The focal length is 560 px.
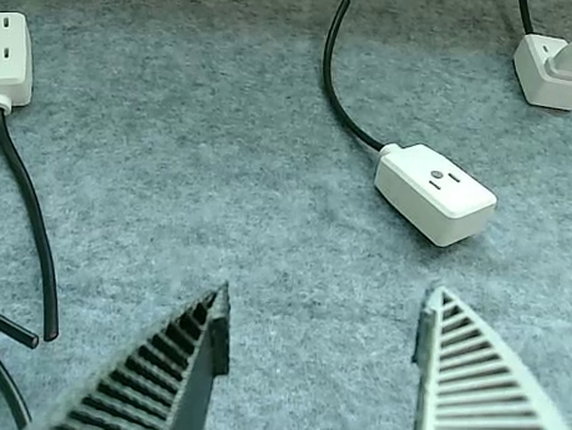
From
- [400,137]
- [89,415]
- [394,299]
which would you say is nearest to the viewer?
[89,415]

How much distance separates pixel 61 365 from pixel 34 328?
0.018 metres

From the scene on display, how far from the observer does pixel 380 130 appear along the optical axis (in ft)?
0.994

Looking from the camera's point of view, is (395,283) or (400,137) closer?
(395,283)

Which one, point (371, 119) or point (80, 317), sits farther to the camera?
point (371, 119)

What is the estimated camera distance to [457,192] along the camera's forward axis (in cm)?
24.8

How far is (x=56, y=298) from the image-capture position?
0.207 m

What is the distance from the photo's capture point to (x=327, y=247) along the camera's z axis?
245 millimetres

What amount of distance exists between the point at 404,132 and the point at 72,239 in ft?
0.585

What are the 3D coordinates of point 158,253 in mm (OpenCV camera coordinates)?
(-52, 16, 227)

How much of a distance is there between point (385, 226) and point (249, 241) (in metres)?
0.064

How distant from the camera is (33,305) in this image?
8.02 inches

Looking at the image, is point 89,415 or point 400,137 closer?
point 89,415

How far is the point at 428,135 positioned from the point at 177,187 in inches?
5.53

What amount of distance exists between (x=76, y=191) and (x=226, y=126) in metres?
0.082

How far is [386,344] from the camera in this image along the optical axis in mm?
220

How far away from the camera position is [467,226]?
0.808 feet

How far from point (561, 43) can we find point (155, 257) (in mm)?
285

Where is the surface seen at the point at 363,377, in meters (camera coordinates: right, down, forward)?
(0.028, 0.060, 0.210)

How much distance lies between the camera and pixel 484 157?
11.93 inches

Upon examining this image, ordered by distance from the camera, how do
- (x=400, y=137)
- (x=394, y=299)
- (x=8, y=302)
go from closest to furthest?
1. (x=8, y=302)
2. (x=394, y=299)
3. (x=400, y=137)

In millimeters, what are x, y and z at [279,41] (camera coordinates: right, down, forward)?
(-4, -104, 340)

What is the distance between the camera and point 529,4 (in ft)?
1.381
